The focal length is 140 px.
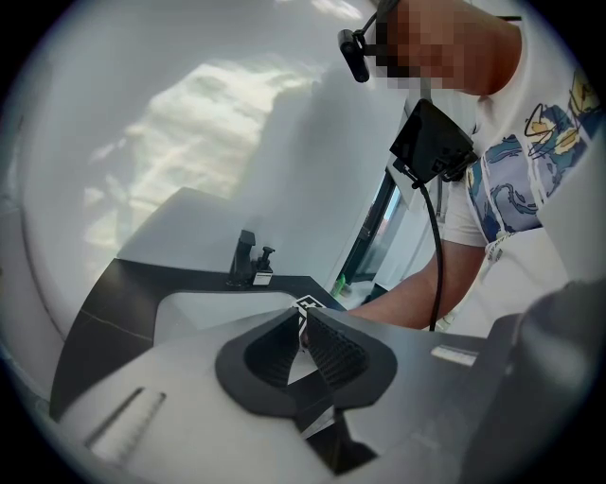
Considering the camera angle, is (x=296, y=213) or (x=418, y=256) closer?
(x=296, y=213)

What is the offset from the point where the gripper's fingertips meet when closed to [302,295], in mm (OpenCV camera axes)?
(-11, 172, 447)

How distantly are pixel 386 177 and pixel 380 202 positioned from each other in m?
0.32

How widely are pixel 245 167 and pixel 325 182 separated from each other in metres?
0.33

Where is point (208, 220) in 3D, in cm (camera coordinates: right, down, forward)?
(-28.8, -5.9, 38.9)

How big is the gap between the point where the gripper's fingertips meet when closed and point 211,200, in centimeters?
41.9

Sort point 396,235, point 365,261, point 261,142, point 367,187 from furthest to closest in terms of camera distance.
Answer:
point 396,235
point 365,261
point 367,187
point 261,142

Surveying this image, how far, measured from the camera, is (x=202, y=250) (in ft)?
1.34

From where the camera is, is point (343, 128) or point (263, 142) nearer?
point (263, 142)

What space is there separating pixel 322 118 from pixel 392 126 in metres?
0.64

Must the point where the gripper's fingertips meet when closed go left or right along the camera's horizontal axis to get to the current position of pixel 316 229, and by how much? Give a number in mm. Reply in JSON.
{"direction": "right", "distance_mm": 54}

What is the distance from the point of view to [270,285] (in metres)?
0.54

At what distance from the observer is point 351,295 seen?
1467mm

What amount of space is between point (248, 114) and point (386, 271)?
8.396 ft

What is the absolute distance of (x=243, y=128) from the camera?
1.109 ft

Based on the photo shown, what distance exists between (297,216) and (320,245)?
21.9 cm

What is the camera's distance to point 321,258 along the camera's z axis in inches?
30.22

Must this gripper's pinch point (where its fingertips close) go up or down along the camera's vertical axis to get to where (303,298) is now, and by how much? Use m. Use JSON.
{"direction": "down", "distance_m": 0.102}

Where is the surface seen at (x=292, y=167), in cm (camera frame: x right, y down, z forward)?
(-4.0, -25.7, 47.6)

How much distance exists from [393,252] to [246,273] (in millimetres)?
2449

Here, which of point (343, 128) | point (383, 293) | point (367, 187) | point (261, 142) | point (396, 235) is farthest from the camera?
point (396, 235)

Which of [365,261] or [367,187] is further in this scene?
[365,261]

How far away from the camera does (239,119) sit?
1.046 feet

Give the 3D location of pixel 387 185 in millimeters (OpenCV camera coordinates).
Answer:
(994, -640, 1486)

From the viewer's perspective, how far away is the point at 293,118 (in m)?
0.40

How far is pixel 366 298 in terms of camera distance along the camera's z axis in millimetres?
1634

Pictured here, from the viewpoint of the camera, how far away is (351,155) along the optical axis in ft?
1.99
